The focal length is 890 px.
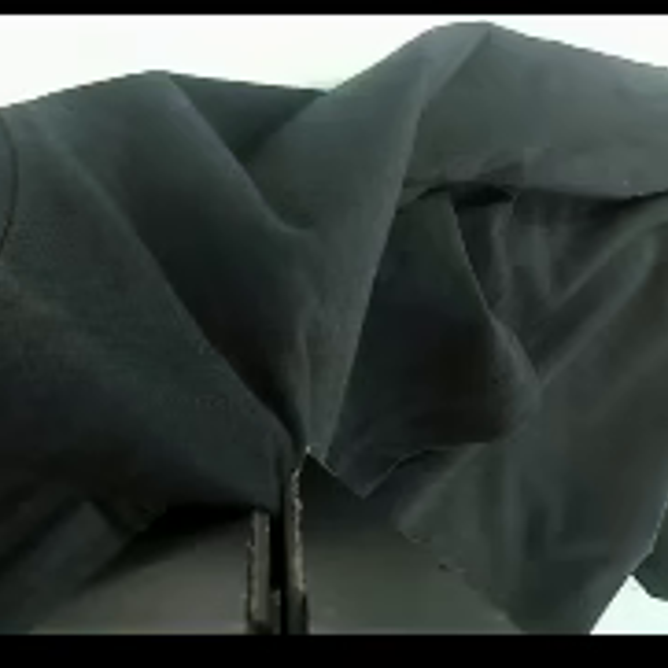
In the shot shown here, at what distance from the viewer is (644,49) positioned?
40.2 cm

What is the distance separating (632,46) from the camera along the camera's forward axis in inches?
15.56

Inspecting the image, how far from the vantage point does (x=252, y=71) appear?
25.2 centimetres

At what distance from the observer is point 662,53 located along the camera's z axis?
41.5 cm

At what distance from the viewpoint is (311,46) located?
0.265 m

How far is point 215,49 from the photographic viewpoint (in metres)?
0.241

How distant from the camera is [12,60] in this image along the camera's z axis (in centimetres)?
20.2

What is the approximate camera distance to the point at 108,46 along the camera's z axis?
218 mm
